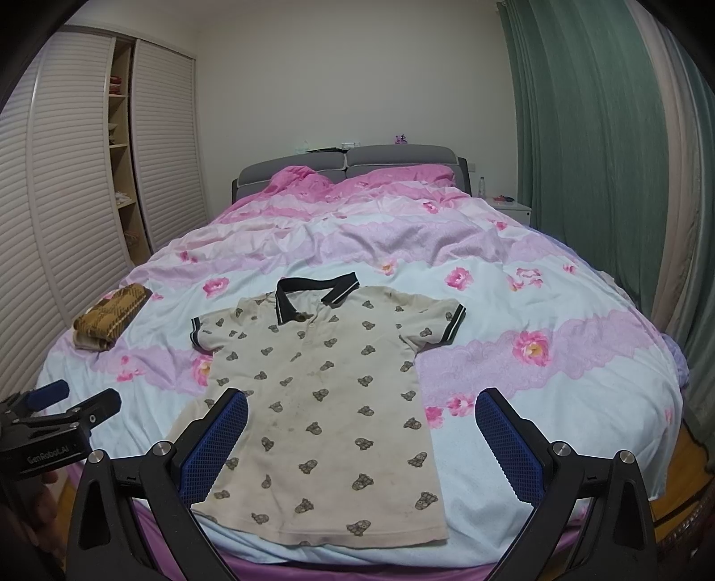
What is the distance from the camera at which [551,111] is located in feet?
4.077

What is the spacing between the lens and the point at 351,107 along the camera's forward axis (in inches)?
73.76

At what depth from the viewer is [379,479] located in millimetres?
248

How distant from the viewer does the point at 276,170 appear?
188.3 centimetres

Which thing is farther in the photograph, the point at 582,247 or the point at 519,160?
the point at 519,160

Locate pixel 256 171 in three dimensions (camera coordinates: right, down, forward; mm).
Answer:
(-841, -1101, 1908)

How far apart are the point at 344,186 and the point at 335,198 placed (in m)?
0.109

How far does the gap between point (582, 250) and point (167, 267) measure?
7.487 feet

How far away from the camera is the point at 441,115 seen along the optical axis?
1.852 metres

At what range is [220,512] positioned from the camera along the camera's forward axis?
0.216 meters

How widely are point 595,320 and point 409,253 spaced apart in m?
0.457

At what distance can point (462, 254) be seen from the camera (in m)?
0.638

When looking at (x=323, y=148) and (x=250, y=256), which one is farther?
(x=323, y=148)

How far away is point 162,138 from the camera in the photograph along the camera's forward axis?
55.49 inches

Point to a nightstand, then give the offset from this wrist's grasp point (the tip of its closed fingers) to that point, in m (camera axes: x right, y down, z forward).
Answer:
(510, 206), offset (1.288, -0.922, 1.896)

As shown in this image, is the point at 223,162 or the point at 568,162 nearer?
the point at 568,162

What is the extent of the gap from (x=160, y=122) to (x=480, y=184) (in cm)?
275.8

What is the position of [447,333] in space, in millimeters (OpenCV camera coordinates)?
(141, 41, 437)
